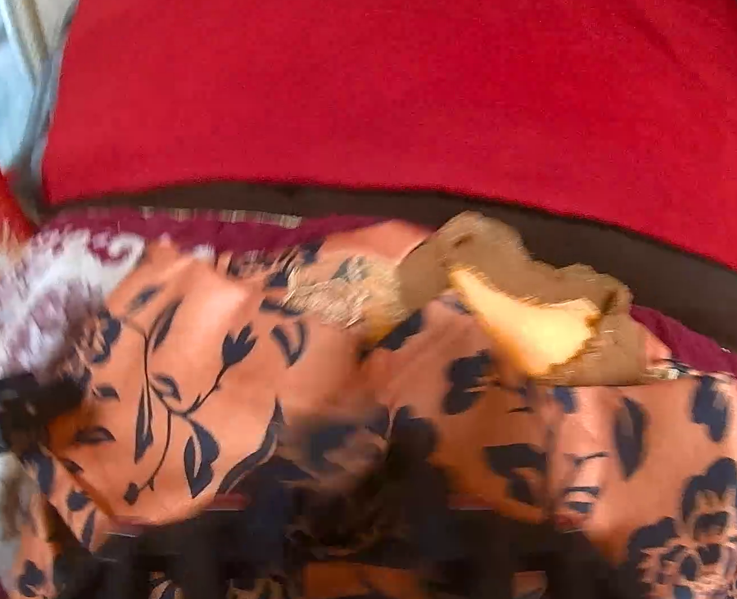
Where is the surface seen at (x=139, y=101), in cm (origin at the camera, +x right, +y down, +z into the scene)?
(-26.0, -24.8, 29.6)

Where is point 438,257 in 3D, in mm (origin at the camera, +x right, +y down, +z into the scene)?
(38, -23, 184)

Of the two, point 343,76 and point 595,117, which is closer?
point 595,117

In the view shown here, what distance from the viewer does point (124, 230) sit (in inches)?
11.47

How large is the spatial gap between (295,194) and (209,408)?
19.0 centimetres

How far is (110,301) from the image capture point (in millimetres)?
221

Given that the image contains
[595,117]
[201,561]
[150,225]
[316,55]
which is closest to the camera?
[201,561]

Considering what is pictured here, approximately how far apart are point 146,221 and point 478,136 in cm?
31.8

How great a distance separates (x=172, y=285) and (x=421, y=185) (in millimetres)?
193

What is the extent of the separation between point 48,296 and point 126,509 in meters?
0.240

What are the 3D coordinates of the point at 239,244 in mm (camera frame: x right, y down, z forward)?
(-100, -44, 256)

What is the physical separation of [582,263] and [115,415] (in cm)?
32.4

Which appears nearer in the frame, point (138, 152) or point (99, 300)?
point (99, 300)

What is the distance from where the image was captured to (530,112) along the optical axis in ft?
0.678

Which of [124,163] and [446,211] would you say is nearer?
[446,211]

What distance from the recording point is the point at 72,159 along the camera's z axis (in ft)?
1.151

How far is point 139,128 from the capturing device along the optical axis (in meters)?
0.304

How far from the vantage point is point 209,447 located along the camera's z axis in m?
0.141

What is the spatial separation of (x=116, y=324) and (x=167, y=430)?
0.352 feet

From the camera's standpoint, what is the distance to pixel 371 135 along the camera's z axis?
0.246 meters

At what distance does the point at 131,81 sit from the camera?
0.293 metres

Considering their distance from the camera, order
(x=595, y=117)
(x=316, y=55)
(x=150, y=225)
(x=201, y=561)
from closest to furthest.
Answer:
(x=201, y=561) < (x=595, y=117) < (x=316, y=55) < (x=150, y=225)

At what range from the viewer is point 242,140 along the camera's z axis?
0.275 m
